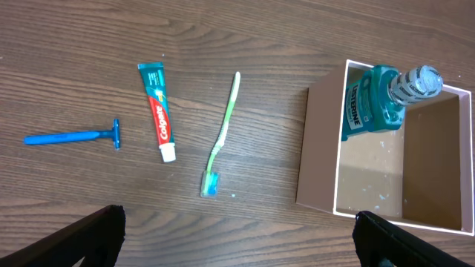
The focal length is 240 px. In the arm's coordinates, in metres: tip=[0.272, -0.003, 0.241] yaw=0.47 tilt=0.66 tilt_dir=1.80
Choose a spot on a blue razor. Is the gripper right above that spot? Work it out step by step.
Blue razor: pixel (47, 139)
Spot straight below the gripper: (204, 189)
Gap right in the image: about -0.199 m
Gap up in the image: about 0.059 m
Image right, in the arm's axes = (cos(yaw), sin(yaw)) = (cos(0.47), sin(0.47)) = (0.892, 0.453)
Image up, in the arm's axes = (-sin(yaw), cos(yaw)) = (-0.453, 0.892)
Move = gap right * image right + gap up * image up = -0.199 * (0.892, 0.453) + 0.059 * (-0.453, 0.892) = (-0.204, -0.038) m
Goal = tip + move = (0.272, -0.003) + (-0.204, -0.038) = (0.068, -0.041) m
Length of the move = sqrt((-0.204)^2 + (-0.038)^2) = 0.208 m
Lined up (within 0.02 m)? 0.208 >= 0.02, so no
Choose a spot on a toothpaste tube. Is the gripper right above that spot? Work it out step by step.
Toothpaste tube: pixel (151, 70)
Spot straight below the gripper: (204, 189)
Gap right in the image: about -0.081 m
Gap up in the image: about 0.165 m
Image right, in the arm's axes = (cos(yaw), sin(yaw)) = (cos(0.47), sin(0.47)) = (0.892, 0.453)
Image up, in the arm's axes = (-sin(yaw), cos(yaw)) = (-0.453, 0.892)
Move = gap right * image right + gap up * image up = -0.081 * (0.892, 0.453) + 0.165 * (-0.453, 0.892) = (-0.147, 0.110) m
Goal = tip + move = (0.272, -0.003) + (-0.147, 0.110) = (0.125, 0.107) m
Length of the move = sqrt((-0.147)^2 + 0.110^2) = 0.184 m
Lined up (within 0.02 m)? 0.184 >= 0.02, so no
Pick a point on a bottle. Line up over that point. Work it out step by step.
Bottle: pixel (387, 91)
Spot straight below the gripper: (204, 189)
Gap right in the image: about 0.182 m
Gap up in the image: about 0.108 m
Image right, in the arm's axes = (cos(yaw), sin(yaw)) = (cos(0.47), sin(0.47)) = (0.892, 0.453)
Image up, in the arm's axes = (-sin(yaw), cos(yaw)) = (-0.453, 0.892)
Move = gap right * image right + gap up * image up = 0.182 * (0.892, 0.453) + 0.108 * (-0.453, 0.892) = (0.113, 0.179) m
Goal = tip + move = (0.272, -0.003) + (0.113, 0.179) = (0.385, 0.176) m
Length of the move = sqrt(0.113^2 + 0.179^2) = 0.212 m
Lined up to begin with (within 0.02 m)? 0.212 >= 0.02, so no
